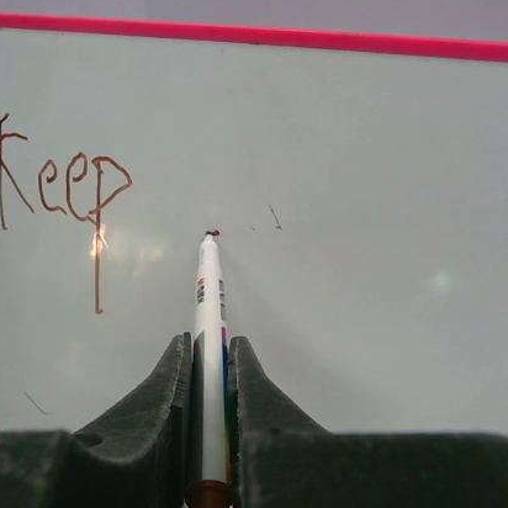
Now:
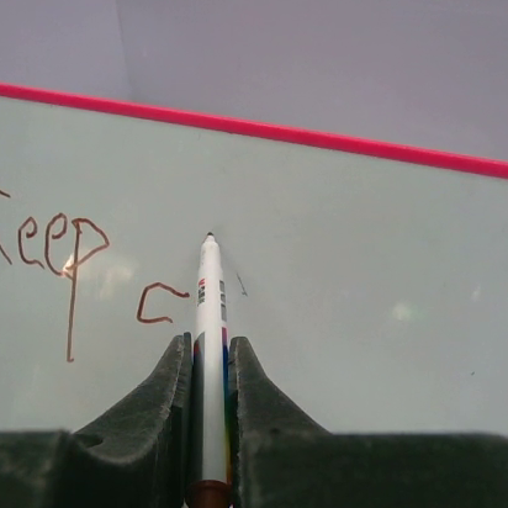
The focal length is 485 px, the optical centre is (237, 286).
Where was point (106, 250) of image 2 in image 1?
[129, 190]
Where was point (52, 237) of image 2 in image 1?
[73, 180]
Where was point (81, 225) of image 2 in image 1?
[102, 163]
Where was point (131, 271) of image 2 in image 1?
[156, 211]
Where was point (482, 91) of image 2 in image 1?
out of view
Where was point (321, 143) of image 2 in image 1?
[358, 46]
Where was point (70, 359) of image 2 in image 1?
[99, 310]
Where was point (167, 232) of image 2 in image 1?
[191, 165]
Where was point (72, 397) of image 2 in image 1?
[103, 349]
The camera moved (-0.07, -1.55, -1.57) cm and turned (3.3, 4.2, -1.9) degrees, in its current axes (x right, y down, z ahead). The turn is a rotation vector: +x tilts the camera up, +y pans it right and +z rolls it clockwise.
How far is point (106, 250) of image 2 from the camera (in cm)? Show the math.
Same point in image 1: (129, 190)
Lens distortion: small
With the camera's turn undone = (129, 190) rotated by (-3.3, -4.2, 1.9) degrees = (95, 213)
Parallax in y = 213 - 250 = -37 px
Pixels from centre = 213 - 286 = -73 px
Depth = (focal length * move down - pixels from centre * move ahead) / parallax = (485 * (-1.55) - (-73) * (-1.57)) / (-37) = (-751.75 - 114.61) / (-37) = -866.36 / (-37) = 23.4 cm
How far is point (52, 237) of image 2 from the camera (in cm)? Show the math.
Same point in image 1: (73, 180)
Lens distortion: small
With the camera's turn undone = (73, 180) rotated by (-3.3, -4.2, 1.9) degrees = (38, 200)
Parallax in y = 200 - 237 = -37 px
Pixels from centre = 200 - 286 = -86 px
Depth = (focal length * move down - pixels from centre * move ahead) / parallax = (485 * (-1.55) - (-86) * (-1.57)) / (-37) = (-751.75 - 135.02) / (-37) = -886.77 / (-37) = 24.0 cm
